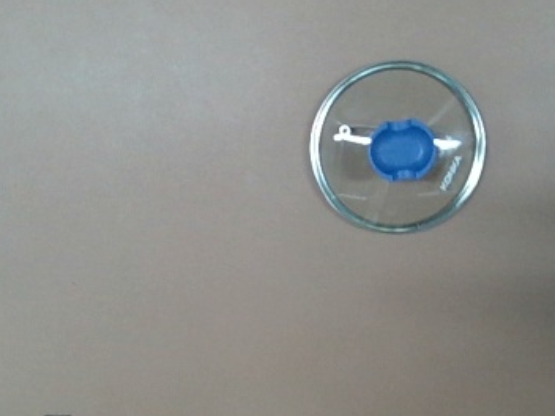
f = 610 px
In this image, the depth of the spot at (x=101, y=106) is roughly 64.5 cm.
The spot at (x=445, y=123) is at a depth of 61.0 cm.
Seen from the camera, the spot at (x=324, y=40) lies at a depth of 61.3 cm.
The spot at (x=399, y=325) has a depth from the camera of 64.0 cm.
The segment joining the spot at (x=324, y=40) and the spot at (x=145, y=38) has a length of 18.2 cm.
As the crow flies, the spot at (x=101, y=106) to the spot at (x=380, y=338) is 38.2 cm.
